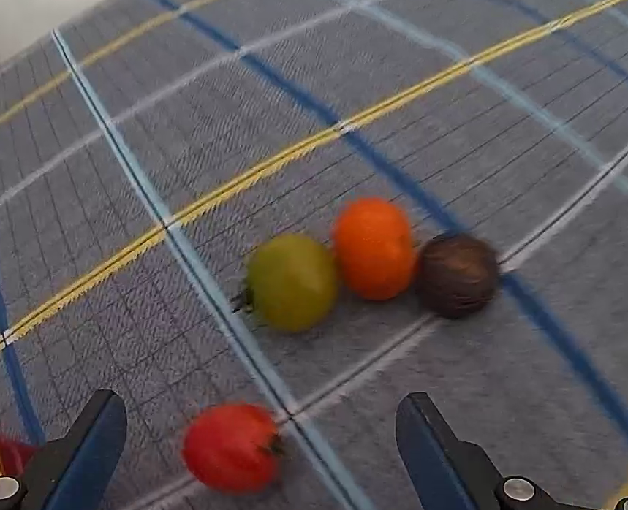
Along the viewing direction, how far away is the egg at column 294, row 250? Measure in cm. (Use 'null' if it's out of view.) null
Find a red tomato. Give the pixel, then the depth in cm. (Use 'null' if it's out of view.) column 232, row 457, 12.9 centimeters
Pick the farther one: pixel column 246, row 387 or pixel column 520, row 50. Pixel column 520, row 50
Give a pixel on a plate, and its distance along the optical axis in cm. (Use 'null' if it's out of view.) null
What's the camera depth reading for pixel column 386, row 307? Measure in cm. 17.9 centimeters
